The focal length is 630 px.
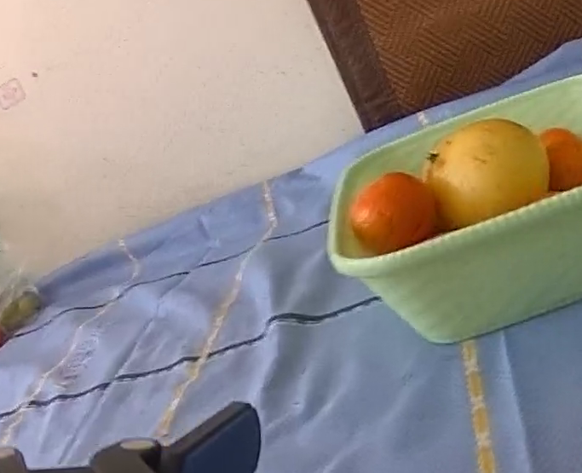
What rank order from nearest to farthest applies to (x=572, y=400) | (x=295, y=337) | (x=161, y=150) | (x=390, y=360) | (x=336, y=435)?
(x=572, y=400) → (x=336, y=435) → (x=390, y=360) → (x=295, y=337) → (x=161, y=150)

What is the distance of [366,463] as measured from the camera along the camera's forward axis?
8.55 inches

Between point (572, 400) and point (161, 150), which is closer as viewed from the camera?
point (572, 400)

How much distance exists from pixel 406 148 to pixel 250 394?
178mm

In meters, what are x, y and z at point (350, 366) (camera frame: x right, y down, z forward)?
(0.026, 0.058, 0.277)

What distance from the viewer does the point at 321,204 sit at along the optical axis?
0.525 m

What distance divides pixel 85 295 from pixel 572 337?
1.647 ft

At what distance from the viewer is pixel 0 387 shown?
1.562 feet

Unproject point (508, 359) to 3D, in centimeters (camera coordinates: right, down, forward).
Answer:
(8.2, 4.7, 23.0)

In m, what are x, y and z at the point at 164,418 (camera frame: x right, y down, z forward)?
(-0.068, 0.091, 0.314)

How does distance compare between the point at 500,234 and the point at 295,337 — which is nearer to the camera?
the point at 500,234

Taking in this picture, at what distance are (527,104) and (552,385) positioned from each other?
0.210 metres

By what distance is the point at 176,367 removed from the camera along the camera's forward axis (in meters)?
0.361

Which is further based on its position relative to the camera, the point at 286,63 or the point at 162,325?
the point at 286,63

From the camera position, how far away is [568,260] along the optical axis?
0.739ft

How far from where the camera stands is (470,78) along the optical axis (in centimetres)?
50.3

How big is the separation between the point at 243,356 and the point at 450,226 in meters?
0.129

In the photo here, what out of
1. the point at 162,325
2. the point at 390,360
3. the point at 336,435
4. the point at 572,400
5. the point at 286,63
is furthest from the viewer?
the point at 286,63

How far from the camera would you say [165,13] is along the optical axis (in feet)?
1.790

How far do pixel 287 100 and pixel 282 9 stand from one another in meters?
0.082

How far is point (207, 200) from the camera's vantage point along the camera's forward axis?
61.7cm

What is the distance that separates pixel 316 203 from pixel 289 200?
3.3 cm

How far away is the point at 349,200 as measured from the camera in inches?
13.25
